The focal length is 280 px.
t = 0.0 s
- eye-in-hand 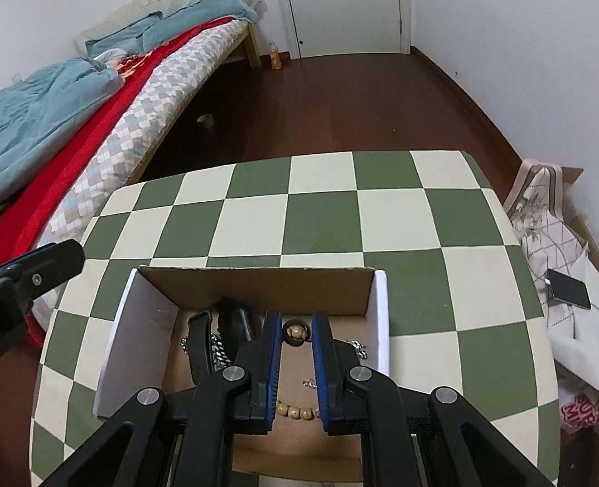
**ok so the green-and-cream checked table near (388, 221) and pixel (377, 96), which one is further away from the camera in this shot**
pixel (377, 96)

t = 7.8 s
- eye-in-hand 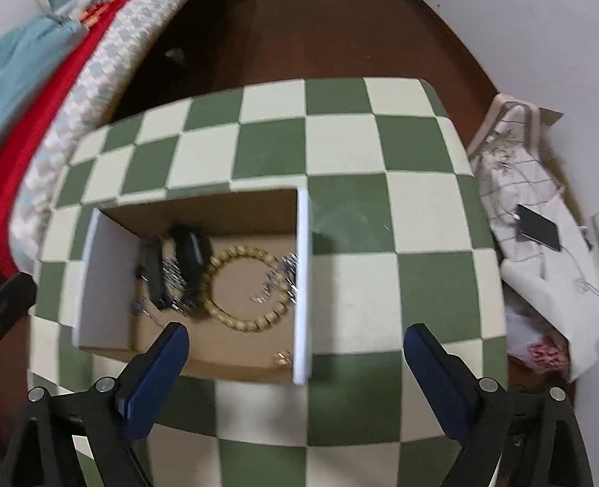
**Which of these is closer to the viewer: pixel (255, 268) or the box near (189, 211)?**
the box near (189, 211)

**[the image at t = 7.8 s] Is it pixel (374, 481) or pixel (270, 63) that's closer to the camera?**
pixel (374, 481)

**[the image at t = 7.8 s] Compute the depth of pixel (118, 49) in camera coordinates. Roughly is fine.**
19 in

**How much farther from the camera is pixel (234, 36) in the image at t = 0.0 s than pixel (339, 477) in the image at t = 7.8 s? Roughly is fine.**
38 in

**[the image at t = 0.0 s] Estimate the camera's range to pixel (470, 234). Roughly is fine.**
10 in

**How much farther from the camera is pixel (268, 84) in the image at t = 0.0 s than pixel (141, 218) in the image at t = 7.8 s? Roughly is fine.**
54 in

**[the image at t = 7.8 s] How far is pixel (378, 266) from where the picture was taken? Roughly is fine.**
9 in

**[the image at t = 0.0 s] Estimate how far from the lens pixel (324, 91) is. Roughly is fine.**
55 in

